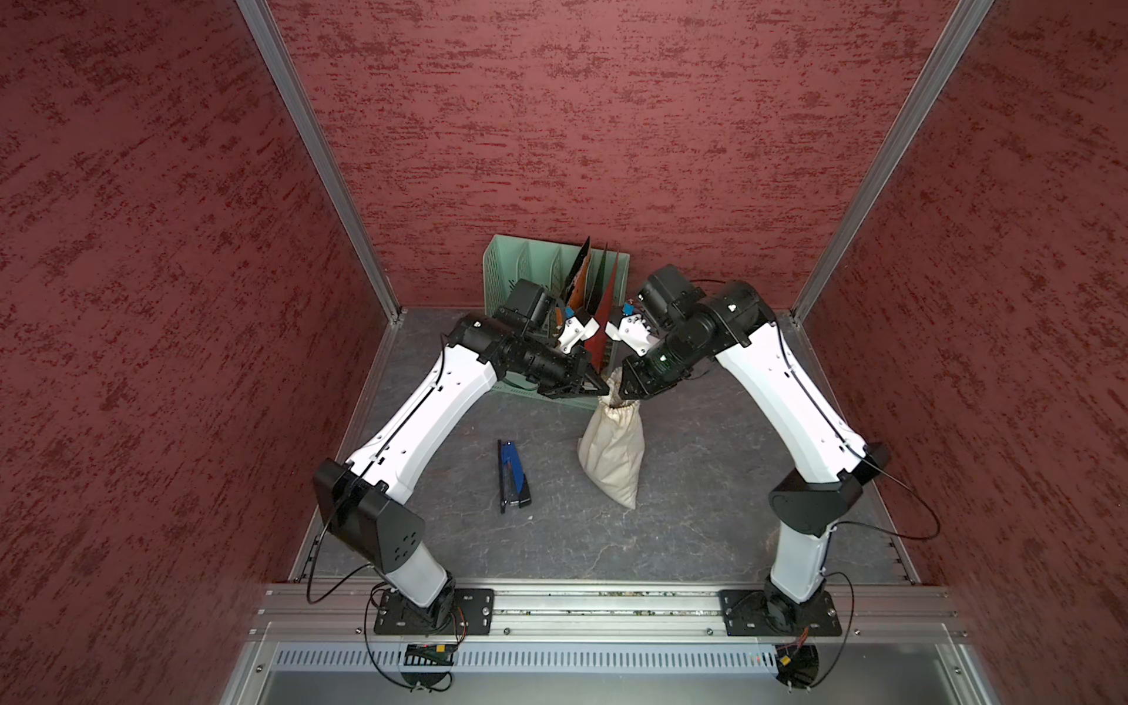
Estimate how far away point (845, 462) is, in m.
0.454
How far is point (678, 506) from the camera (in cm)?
88.2
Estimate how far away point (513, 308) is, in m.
0.589
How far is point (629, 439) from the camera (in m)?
0.761
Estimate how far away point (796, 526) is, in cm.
51.9
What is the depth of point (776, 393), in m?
0.469
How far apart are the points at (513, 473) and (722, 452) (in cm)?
46.9
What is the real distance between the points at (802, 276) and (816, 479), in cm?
86.3
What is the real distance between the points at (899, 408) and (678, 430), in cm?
46.2
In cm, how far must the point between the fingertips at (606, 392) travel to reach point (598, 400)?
2.5
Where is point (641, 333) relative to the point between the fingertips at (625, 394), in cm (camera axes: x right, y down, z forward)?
1.7, -9.9, -6.3
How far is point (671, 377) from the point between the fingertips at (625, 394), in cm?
12.0
